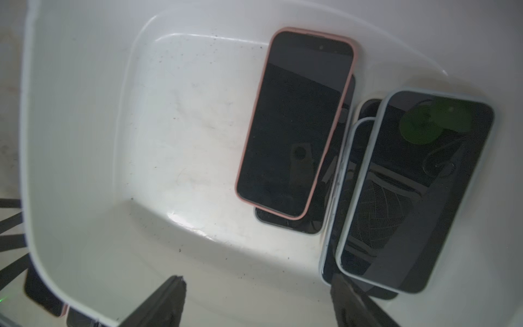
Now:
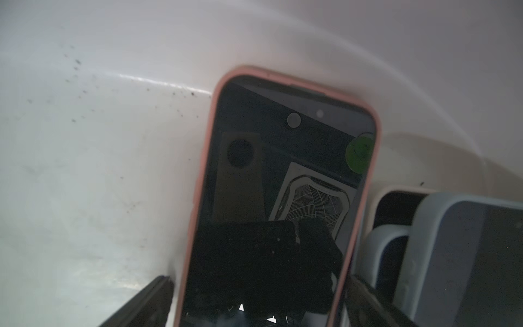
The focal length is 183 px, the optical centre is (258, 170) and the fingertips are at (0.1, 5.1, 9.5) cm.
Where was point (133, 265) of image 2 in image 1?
[226, 134]
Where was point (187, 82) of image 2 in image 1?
[259, 40]
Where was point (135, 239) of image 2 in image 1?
[228, 121]
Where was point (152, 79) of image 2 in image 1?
[244, 39]
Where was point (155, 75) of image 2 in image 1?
[246, 38]
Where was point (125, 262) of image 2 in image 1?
[222, 132]
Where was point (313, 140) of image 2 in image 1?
[319, 64]
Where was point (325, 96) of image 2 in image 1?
[324, 38]
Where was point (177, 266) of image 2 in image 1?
[245, 134]
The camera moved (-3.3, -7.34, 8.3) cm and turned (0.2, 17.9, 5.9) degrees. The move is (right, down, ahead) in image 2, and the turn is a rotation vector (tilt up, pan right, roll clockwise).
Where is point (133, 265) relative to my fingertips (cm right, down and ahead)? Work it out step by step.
Match in image 1: (226, 134)
Lens distortion: small, but non-square pixels can throw off triangulation
Depth by eye: about 9.3 cm
Right of the camera: about -6.4 cm
Down from the camera: about 4.5 cm
From the fingertips = (right, down, depth) - fingertips = (-6.4, 4.5, 9.3) - (0.1, 5.1, 9.5) = (-6.5, -0.6, -0.2) cm
If I closed now, would that point be between the fingertips? no
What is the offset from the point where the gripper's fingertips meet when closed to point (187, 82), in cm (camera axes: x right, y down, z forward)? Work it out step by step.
Match in image 1: (259, 40)
Lens distortion: small, but non-square pixels can throw off triangulation
Depth by eye: about 7.9 cm
Right of the camera: about -3.1 cm
Down from the camera: about -3.6 cm
From the fingertips = (right, down, depth) - fingertips = (-3.1, -3.6, 7.9) - (0.1, 5.1, 9.5) = (-3.2, -8.7, -1.6) cm
If I closed now, would that point be between the fingertips? no
